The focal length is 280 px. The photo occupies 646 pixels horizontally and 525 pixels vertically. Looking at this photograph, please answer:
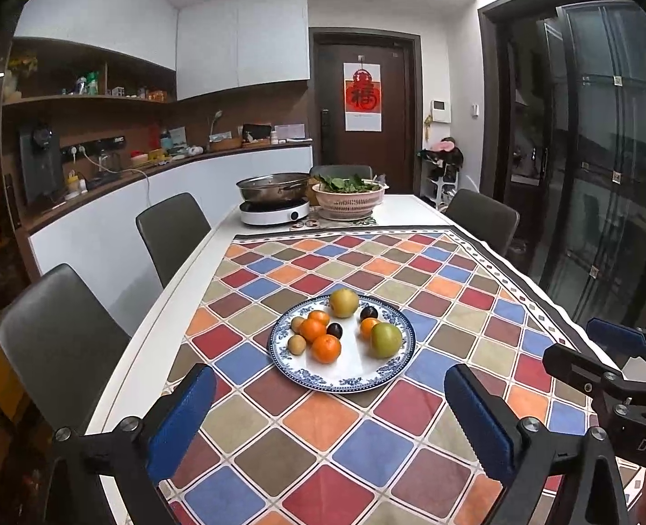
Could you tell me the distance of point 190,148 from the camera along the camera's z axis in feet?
6.28

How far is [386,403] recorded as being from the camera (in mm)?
304

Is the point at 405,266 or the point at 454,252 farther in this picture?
the point at 454,252

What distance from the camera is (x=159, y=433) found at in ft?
0.20

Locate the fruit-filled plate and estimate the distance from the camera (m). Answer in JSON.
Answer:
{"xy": [356, 378], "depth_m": 0.335}

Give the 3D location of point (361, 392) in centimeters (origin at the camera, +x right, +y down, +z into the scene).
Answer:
(4.8, 16.4, 32.3)

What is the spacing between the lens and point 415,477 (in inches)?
8.23

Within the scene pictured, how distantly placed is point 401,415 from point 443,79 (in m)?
2.68

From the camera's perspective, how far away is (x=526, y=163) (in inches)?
81.82

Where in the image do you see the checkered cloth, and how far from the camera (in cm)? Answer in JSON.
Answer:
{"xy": [379, 468], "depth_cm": 22.5}

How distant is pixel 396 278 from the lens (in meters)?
0.58

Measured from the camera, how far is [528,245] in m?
1.50

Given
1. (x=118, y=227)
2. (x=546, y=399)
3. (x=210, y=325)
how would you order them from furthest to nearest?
1. (x=118, y=227)
2. (x=210, y=325)
3. (x=546, y=399)

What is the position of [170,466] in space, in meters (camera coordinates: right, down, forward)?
(-0.050, 0.064, 0.061)

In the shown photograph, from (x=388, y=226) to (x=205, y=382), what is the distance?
0.85m

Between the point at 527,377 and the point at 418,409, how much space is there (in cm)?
18.8

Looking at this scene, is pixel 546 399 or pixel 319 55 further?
pixel 319 55

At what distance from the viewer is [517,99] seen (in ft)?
5.75

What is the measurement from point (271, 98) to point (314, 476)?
7.819 feet
